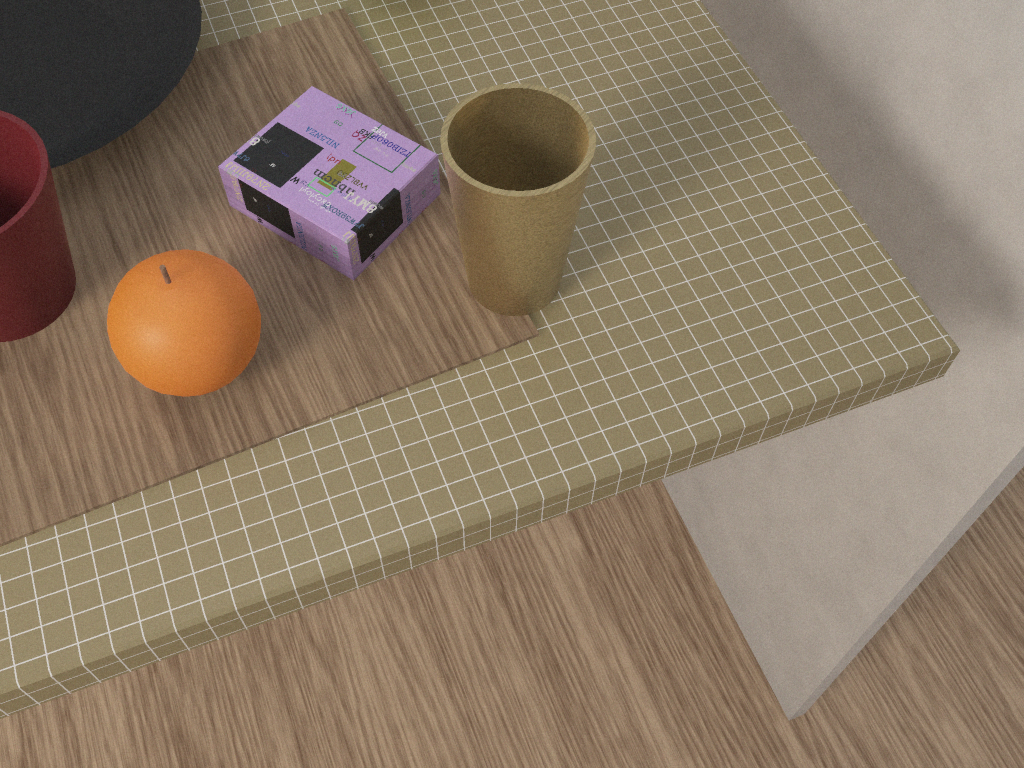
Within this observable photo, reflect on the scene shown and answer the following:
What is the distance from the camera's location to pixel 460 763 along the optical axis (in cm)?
117.5

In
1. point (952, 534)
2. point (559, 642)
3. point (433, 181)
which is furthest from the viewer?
point (559, 642)

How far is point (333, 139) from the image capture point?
0.55m

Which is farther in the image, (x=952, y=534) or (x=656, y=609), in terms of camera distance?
(x=656, y=609)

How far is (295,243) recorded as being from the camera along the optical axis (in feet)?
1.80

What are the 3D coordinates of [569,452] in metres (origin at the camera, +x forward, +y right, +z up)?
(0.493, 0.026, -0.031)

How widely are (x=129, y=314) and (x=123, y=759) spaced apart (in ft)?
2.86

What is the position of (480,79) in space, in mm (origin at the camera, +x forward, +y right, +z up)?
(621, -18, 174)

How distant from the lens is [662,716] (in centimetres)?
120.5

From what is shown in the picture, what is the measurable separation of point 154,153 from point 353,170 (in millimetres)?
123

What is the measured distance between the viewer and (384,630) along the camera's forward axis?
49.30 inches

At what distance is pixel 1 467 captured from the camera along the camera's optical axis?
1.582 feet

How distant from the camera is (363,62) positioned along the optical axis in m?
0.62

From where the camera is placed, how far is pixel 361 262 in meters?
0.54

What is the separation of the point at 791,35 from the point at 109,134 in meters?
0.47

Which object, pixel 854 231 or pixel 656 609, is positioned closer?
pixel 854 231

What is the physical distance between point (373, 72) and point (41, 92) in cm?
18.3
